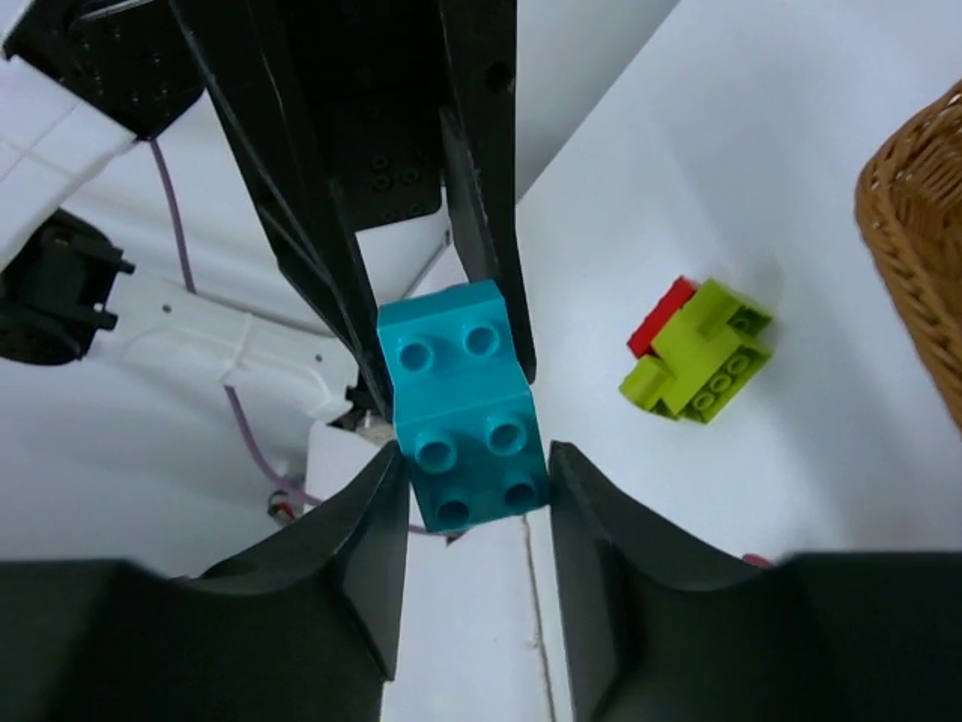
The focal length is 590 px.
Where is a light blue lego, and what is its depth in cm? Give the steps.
Pixel: (466, 424)
Edges: (432, 294), (491, 520)
Apparent span = sqrt((491 - 432)**2 + (520 - 294)**2) = 234 px
Real span ~ 5.6 cm
Depth = focal length * real span / apparent span = 590 * 5.6 / 234 = 14.1 cm
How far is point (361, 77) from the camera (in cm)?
16.7
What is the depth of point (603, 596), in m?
0.078
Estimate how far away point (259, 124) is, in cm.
13.9
